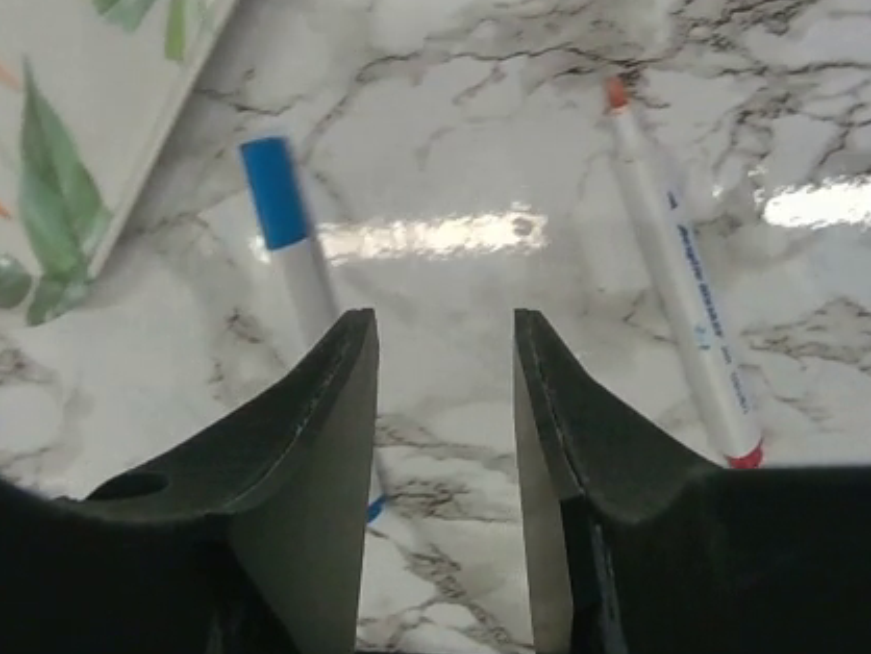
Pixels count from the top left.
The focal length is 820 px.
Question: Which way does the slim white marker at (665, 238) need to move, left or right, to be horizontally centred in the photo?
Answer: Left.

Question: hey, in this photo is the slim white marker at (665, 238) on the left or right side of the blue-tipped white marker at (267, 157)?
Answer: Right.

